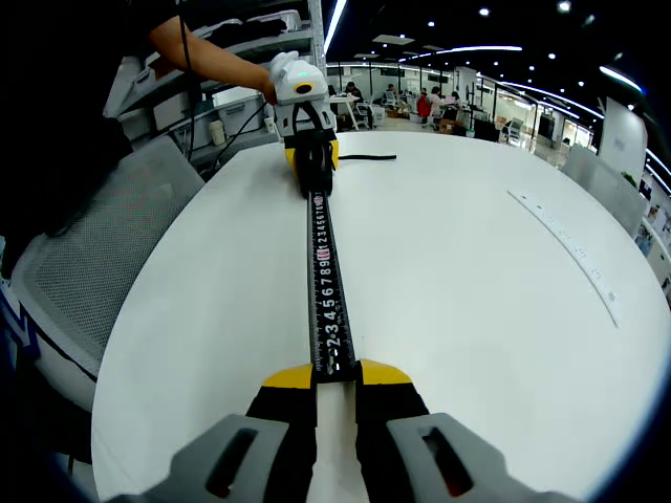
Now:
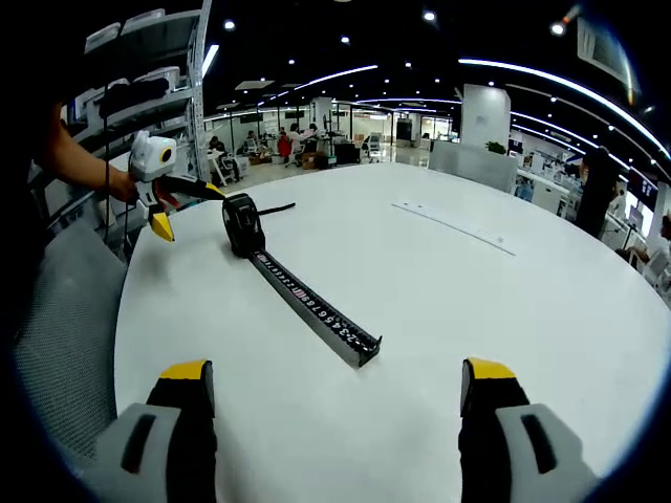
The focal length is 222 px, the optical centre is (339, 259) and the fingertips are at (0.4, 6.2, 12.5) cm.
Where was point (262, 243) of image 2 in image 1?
[328, 185]
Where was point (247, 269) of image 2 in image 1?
[301, 211]
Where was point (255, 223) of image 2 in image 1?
[322, 160]
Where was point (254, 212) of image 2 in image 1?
[323, 148]
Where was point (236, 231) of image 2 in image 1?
[302, 164]
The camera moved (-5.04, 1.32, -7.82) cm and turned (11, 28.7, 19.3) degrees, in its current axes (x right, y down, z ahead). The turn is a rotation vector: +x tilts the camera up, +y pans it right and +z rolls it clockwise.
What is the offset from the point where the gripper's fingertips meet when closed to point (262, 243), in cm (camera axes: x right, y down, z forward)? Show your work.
Match in image 1: (328, 185)
Lens distortion: small
Without the rotation = (328, 185) rotated by (-11, -28.7, -19.3) degrees = (186, 250)
Disparity in x = 186 - 262 = -76 px
Pixels from centre = 186 - 339 = -153 px
Depth = (focal length * move right - pixels from centre * move ahead) / disparity = (222 * (-5.04) - (-153) * (-7.82)) / (-76) = (-1118.88 - 1196.46) / (-76) = -2315.34 / (-76) = 30.5 cm
Right of the camera: about -11.0 cm
Down from the camera: about -2.2 cm
From the fingertips = (right, down, depth) - fingertips = (-11.0, -2.2, 30.5) - (0.4, 6.2, 12.5) = (-11.4, -8.4, 18.0) cm
If I closed now, would that point be between the fingertips? no
